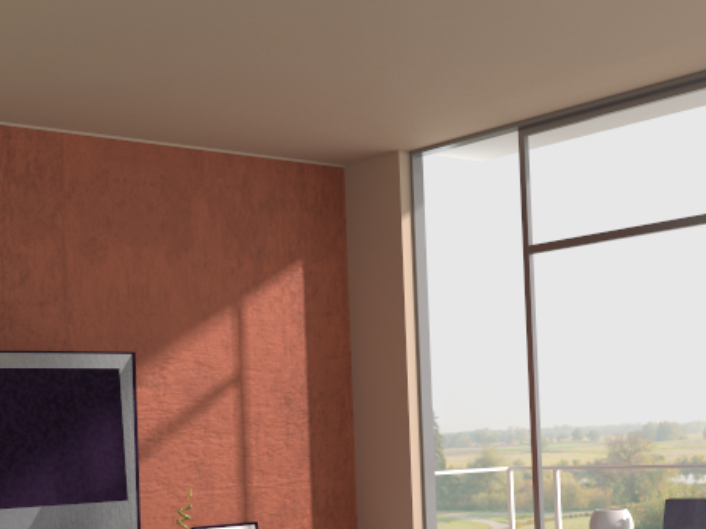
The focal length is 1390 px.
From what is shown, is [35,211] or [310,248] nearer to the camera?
[35,211]

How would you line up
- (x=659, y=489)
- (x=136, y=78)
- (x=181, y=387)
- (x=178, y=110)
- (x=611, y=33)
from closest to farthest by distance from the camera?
(x=611, y=33) < (x=136, y=78) < (x=178, y=110) < (x=181, y=387) < (x=659, y=489)

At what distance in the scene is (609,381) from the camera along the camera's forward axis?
25.6m

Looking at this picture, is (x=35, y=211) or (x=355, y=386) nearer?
(x=35, y=211)

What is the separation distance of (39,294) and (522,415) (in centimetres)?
1841

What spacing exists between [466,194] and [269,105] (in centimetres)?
1853

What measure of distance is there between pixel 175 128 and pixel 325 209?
1.41 metres

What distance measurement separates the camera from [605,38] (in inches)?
259

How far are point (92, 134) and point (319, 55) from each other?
82.0 inches

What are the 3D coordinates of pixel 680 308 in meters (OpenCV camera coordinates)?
(6.15, 0.81, 25.68)

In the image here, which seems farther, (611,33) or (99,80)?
(99,80)

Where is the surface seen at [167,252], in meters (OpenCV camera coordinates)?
(-1.11, -0.07, 8.54)

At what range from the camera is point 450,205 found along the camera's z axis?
2607 cm

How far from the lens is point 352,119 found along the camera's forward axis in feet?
26.6

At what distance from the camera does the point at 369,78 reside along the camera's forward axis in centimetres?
722

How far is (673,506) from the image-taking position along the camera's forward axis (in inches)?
262

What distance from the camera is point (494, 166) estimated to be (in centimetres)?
2613

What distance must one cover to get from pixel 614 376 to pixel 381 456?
17271 mm

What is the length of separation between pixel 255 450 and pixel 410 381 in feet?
3.51

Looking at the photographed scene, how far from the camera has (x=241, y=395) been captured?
873cm

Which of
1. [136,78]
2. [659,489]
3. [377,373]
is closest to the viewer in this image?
[136,78]

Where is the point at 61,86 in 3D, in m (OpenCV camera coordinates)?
(-1.46, -0.89, 7.26)

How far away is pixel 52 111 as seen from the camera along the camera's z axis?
778 centimetres
